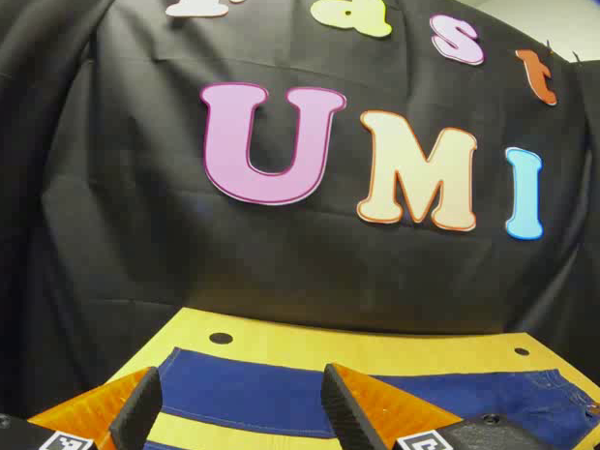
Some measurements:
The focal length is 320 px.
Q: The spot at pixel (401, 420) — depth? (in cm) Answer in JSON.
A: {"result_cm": 8.4}
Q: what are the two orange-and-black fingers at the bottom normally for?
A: gripping and picking up objects
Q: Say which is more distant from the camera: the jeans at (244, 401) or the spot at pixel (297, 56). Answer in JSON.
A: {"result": "spot at pixel (297, 56)"}
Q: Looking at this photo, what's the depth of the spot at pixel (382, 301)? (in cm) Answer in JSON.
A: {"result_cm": 66.8}
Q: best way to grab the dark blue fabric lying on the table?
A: pinch an edge and lift gently
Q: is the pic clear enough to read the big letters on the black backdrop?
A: yes, easily readable
